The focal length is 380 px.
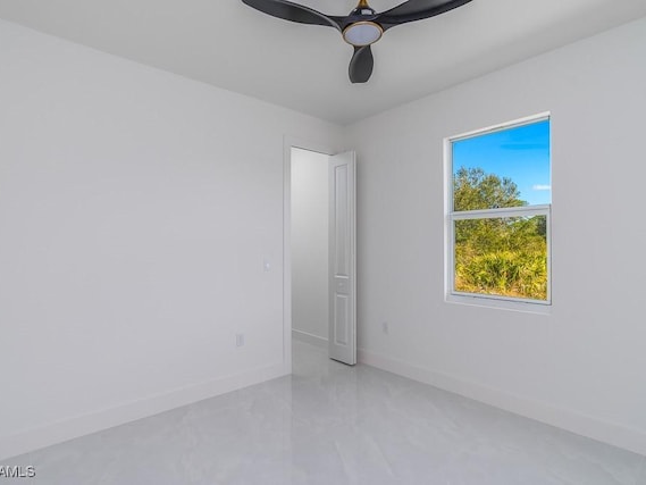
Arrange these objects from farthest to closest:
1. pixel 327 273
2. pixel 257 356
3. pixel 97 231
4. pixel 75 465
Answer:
pixel 327 273, pixel 257 356, pixel 97 231, pixel 75 465

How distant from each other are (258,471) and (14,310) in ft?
5.85

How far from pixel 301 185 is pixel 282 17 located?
10.3ft

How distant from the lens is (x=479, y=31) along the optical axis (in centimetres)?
247

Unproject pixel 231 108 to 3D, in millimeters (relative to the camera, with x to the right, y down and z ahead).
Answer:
(-833, -1211, 3425)

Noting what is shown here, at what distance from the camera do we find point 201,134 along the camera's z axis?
3.23 meters

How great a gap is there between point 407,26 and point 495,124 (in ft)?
3.87

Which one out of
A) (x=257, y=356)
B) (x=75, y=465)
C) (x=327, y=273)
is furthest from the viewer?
(x=327, y=273)

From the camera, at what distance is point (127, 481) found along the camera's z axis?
2.04 m

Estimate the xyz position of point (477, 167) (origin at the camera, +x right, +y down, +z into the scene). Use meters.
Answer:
(1.35, -0.66, 3.34)

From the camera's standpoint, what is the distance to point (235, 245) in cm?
344

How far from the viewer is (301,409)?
2.96 m

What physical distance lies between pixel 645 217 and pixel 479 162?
1.27 metres

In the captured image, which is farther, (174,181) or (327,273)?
(327,273)

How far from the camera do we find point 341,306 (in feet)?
13.7

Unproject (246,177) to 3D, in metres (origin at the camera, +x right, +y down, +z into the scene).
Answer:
(-0.71, -0.60, 3.53)

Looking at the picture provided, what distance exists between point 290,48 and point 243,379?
277 cm

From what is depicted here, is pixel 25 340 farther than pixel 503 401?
No

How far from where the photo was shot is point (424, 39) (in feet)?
8.32

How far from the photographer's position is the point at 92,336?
8.59ft

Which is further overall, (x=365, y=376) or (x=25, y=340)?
(x=365, y=376)

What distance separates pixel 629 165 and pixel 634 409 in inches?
59.9

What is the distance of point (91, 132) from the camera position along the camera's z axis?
8.65 ft
